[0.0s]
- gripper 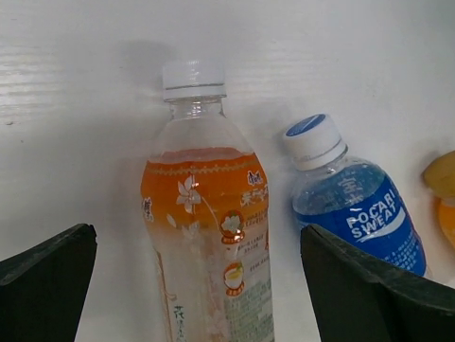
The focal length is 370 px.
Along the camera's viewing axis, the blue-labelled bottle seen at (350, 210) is 8.1 in out.
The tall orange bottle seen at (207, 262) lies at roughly 6.5 in from the camera.
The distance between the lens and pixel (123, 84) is 7.7 in.
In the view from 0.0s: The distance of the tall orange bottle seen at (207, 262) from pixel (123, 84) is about 4.1 in.
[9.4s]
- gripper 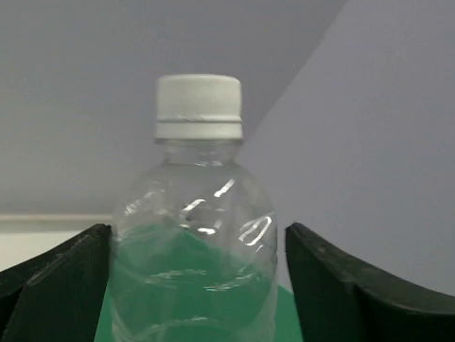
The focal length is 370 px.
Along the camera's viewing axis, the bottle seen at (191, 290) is 5.1 in out.
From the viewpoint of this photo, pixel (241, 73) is 20.5 in away.
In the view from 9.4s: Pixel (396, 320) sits 2.4 in from the camera.
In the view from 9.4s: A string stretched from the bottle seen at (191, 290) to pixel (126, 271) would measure 1.0 in.
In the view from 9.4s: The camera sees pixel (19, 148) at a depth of 17.2 in.
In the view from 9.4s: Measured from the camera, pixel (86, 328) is 4.6 in away.
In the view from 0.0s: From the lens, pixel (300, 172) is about 9.8 in away.
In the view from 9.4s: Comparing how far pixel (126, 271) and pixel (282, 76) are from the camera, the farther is pixel (282, 76).
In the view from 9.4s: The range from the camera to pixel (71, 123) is 17.7 in.
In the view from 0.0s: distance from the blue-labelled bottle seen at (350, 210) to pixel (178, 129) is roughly 4.1 in
